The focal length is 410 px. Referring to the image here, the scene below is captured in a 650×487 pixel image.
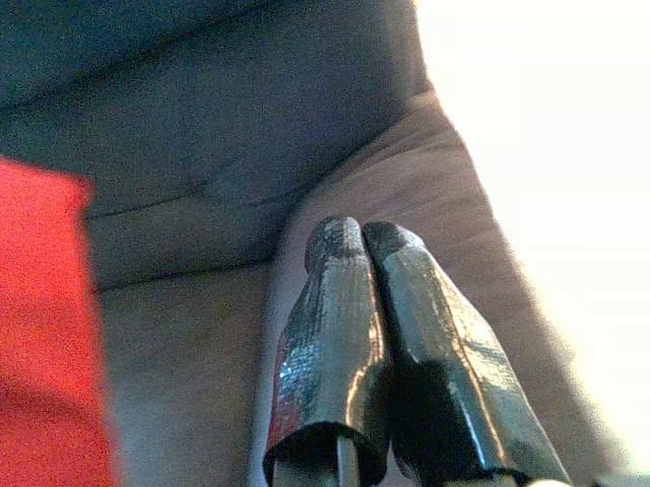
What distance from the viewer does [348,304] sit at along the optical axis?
0.201ft

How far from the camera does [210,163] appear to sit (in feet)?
1.633

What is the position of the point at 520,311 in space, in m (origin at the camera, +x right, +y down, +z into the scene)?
(0.114, 0.044, 0.234)

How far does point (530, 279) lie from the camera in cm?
24.3

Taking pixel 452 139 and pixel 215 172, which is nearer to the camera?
pixel 452 139

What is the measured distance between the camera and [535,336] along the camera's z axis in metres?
0.221

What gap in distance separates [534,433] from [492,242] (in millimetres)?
232

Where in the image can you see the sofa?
(203, 151)

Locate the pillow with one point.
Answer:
(46, 335)

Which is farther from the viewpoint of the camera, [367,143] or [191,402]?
[367,143]

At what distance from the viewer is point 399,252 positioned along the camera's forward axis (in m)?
0.073

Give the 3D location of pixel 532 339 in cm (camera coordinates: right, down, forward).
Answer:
(11.5, 5.7, 22.1)

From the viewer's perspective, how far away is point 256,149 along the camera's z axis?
0.473 metres

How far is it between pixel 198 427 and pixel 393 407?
1.221 feet

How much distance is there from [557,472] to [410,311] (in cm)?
2.9

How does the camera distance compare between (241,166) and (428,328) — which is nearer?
(428,328)

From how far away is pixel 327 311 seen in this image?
0.198 feet

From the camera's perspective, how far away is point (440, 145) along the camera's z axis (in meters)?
0.381

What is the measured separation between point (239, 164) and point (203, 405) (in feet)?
0.870
